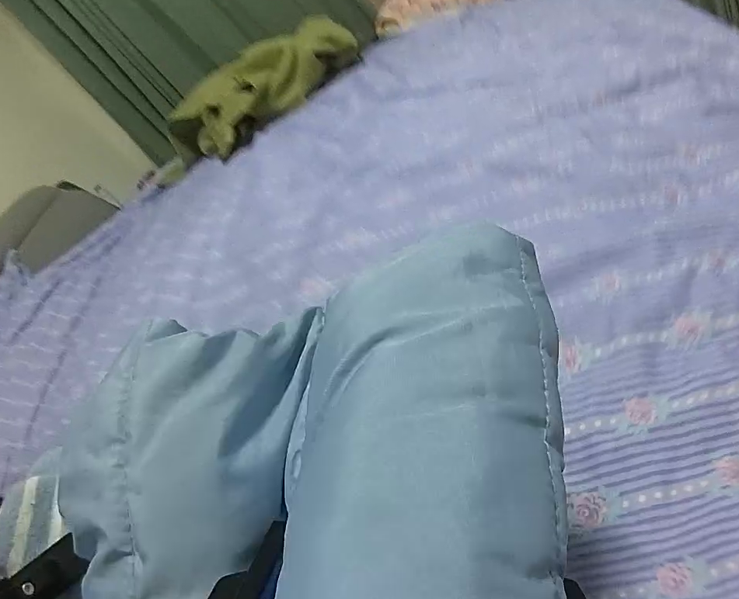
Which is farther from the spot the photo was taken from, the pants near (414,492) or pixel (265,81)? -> That would be pixel (265,81).
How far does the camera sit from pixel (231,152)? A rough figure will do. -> Roughly 1.16m.
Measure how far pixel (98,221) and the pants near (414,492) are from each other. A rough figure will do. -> About 1.92m, straight-line.
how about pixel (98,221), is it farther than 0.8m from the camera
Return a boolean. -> true
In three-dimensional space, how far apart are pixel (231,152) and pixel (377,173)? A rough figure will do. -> 0.73m or so.
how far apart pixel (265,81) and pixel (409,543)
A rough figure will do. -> My estimate is 1.21m.
